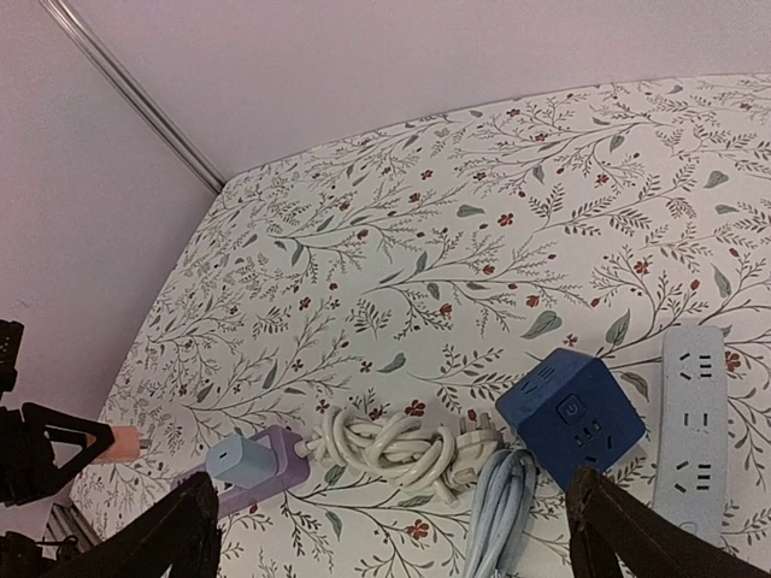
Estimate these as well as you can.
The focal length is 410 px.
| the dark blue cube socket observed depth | 18.9 centimetres |
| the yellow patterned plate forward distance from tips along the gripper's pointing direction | Not found |
